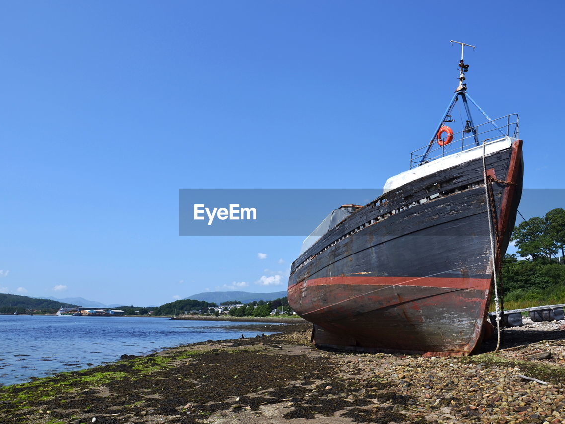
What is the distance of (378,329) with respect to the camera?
42.6 feet

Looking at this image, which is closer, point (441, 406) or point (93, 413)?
point (441, 406)

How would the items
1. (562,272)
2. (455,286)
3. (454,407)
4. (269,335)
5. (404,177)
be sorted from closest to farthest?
(454,407) < (455,286) < (404,177) < (269,335) < (562,272)

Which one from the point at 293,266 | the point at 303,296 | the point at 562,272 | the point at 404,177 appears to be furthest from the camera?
the point at 562,272

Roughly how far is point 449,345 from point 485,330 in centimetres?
133

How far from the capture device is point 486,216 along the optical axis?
10.2m

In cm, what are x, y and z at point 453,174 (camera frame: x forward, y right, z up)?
(1095, 473, 102)

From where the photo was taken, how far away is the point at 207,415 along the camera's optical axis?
816 cm

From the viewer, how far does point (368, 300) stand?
497 inches

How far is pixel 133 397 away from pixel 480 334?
30.3 feet

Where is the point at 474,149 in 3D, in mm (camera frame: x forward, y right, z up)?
(11400, 5515, 1777)

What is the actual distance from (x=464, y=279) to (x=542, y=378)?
3.01 m

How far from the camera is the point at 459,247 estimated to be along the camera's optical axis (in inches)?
419

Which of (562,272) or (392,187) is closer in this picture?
(392,187)

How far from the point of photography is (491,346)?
1249 cm

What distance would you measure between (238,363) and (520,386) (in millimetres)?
11138

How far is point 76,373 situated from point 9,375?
9.87 feet

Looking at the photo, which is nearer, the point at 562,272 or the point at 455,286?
the point at 455,286

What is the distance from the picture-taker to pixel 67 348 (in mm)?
28486

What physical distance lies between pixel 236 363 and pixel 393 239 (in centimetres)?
863

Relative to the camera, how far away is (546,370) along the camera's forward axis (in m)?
8.36

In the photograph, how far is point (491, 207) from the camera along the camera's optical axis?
402 inches

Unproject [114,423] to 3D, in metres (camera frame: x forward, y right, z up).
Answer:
(7.87, -3.39, -4.28)
